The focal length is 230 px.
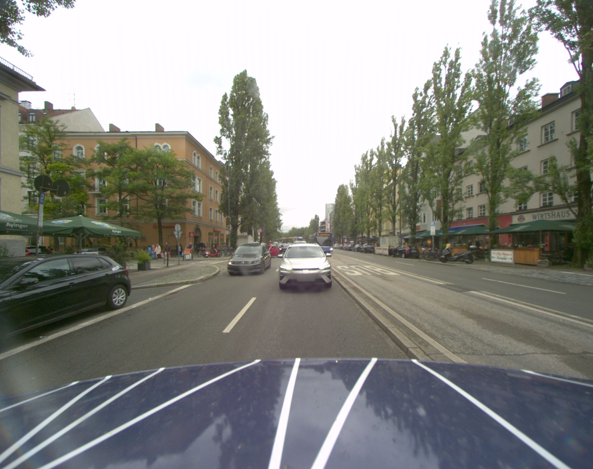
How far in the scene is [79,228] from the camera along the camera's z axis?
9723 millimetres

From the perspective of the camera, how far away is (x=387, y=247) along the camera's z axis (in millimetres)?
28882

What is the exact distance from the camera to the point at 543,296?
22.6 ft

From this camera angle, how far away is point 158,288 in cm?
861

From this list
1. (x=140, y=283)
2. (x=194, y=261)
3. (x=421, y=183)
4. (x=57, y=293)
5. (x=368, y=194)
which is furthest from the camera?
(x=368, y=194)

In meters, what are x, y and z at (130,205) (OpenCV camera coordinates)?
(-23.20, -3.93, 31.99)

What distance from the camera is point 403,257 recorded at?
2418cm

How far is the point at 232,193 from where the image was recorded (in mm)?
33439

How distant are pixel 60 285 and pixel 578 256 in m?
22.8

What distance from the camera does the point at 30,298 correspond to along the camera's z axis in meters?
3.83

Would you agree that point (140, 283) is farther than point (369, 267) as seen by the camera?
No

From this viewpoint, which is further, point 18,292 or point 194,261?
point 194,261

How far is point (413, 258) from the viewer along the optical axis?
24508mm

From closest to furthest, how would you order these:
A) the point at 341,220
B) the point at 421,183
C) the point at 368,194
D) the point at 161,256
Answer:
the point at 421,183, the point at 161,256, the point at 368,194, the point at 341,220

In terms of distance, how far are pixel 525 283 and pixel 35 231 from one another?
735 inches

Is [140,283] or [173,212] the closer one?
[140,283]

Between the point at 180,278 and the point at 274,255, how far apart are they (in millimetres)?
15257

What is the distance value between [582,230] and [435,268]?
26.2ft

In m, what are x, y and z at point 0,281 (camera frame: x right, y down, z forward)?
(-5.94, 0.96, 4.56)

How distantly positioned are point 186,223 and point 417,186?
30.3 meters

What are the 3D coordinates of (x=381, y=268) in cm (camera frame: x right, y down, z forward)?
(491, 200, 1302)

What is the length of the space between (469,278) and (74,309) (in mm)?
13863

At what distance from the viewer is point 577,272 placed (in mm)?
11970
